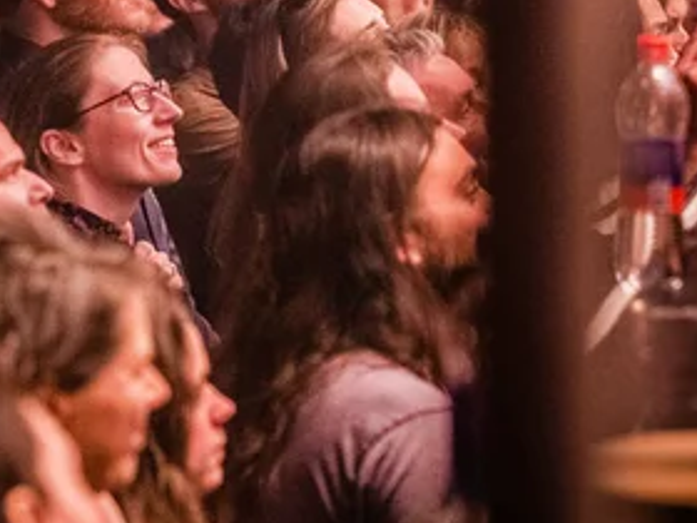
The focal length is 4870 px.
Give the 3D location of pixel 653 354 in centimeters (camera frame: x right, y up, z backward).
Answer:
(24, -7, -382)

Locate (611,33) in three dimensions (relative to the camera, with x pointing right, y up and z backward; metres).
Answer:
(0.39, 0.34, -7.24)

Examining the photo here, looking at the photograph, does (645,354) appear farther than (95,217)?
No

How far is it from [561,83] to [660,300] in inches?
37.1

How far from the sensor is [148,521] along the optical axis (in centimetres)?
480

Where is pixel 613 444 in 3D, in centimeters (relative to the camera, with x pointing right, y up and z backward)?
(18, -12, -326)

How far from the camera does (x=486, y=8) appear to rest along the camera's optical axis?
3.20m

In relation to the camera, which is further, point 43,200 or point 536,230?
point 43,200

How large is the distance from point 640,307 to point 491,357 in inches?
38.1

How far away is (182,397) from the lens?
16.2ft

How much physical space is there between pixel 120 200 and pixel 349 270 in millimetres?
308

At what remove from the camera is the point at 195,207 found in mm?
5598

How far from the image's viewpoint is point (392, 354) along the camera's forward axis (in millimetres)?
5508

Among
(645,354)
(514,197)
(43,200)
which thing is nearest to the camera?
(514,197)

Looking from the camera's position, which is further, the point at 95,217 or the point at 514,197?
the point at 95,217

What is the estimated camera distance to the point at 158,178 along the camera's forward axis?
17.9 ft

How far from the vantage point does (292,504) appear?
536cm

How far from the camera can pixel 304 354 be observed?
5.46 m

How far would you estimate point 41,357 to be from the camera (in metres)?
4.32

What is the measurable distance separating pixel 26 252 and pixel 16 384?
26cm

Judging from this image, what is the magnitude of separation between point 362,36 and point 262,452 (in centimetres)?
66

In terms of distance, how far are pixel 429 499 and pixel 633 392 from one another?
181 centimetres

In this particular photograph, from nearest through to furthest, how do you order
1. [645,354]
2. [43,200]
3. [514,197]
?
[514,197], [645,354], [43,200]
